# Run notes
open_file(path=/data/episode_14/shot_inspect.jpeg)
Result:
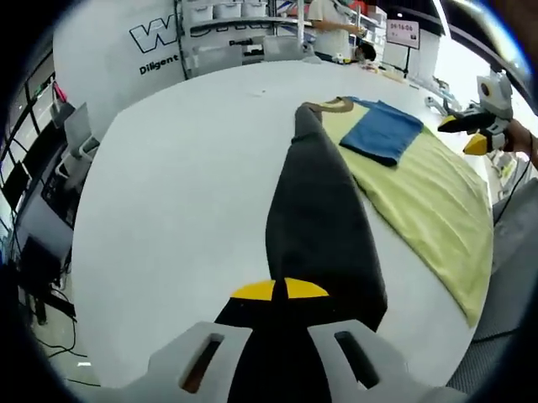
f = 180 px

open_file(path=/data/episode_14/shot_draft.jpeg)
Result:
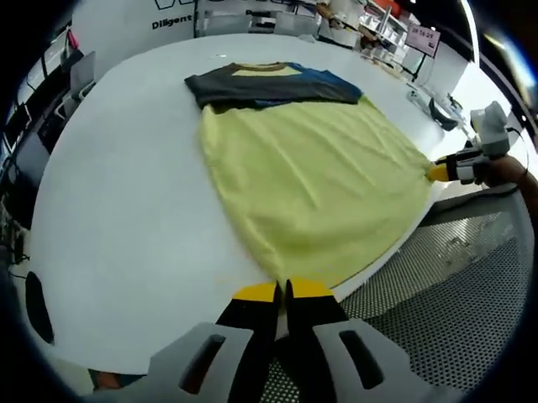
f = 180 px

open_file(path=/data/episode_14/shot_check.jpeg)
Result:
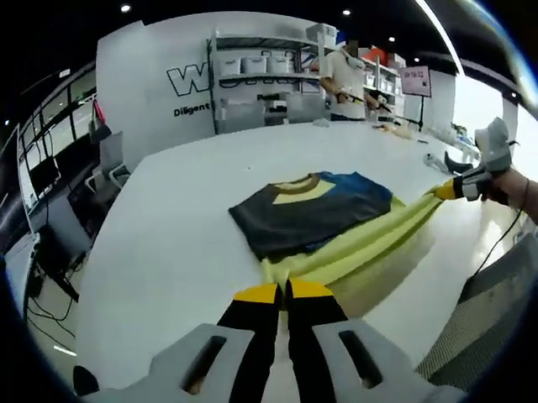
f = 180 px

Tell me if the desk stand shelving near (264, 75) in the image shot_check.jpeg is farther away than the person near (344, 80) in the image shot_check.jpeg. Yes
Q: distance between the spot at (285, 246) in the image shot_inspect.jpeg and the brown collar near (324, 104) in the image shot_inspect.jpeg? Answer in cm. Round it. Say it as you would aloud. Thirty centimetres
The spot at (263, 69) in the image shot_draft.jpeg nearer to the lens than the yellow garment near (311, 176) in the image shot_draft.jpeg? No
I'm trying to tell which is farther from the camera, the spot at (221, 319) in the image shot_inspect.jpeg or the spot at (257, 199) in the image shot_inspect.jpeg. The spot at (257, 199) in the image shot_inspect.jpeg
